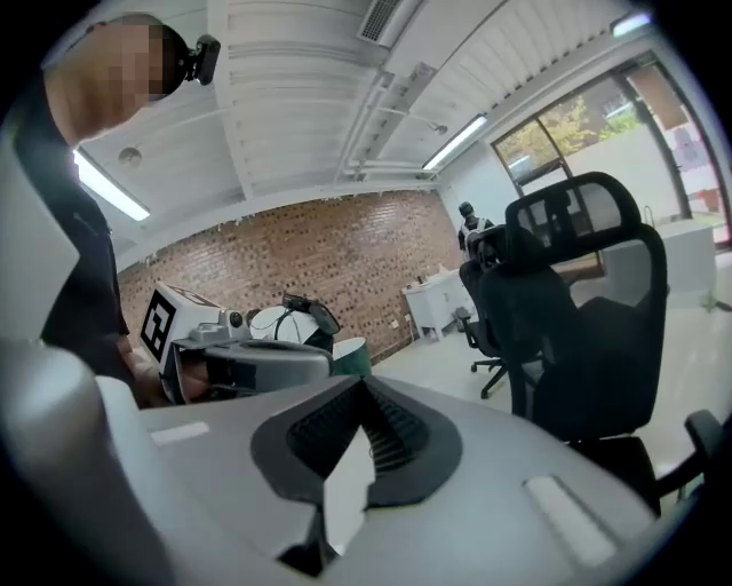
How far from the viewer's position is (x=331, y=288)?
2.213 metres

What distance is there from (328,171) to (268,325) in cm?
243.6

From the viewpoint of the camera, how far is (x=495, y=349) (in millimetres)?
883

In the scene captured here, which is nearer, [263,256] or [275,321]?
[275,321]

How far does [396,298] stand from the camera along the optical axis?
8.391 ft

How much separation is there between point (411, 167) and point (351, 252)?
6.102 feet

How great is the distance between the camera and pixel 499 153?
2132 millimetres

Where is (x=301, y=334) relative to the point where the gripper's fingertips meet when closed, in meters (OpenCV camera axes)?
(-0.429, 0.254, 1.019)

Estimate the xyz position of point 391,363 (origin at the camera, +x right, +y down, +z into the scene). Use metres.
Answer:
(0.350, 0.970, 2.173)

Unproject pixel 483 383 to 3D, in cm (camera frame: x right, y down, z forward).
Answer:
(94.6, 75.5, 113.3)

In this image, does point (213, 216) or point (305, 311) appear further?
point (213, 216)

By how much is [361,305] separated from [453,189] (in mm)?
2977

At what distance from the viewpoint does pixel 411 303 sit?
2541 mm

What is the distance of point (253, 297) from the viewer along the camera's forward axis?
6.053 ft

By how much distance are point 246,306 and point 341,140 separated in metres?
2.400

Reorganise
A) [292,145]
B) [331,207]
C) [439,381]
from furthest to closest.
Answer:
[331,207]
[292,145]
[439,381]

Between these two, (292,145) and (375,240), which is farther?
(375,240)

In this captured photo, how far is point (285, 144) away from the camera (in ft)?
5.161

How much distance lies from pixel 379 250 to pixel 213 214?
236.2cm

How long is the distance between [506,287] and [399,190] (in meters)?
3.154

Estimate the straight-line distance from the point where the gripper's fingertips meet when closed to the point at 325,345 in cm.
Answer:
116.8

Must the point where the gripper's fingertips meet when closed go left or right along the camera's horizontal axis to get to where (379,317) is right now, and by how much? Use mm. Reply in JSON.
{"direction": "right", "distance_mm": 203}

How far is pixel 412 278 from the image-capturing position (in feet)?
8.933

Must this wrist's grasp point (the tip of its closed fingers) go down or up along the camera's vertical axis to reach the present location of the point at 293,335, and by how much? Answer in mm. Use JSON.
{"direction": "down", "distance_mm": 261}

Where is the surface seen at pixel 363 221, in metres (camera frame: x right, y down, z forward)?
(-0.031, -1.038, 2.526)

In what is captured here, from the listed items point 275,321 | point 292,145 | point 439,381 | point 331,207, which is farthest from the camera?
point 331,207

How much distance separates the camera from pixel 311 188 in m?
2.283
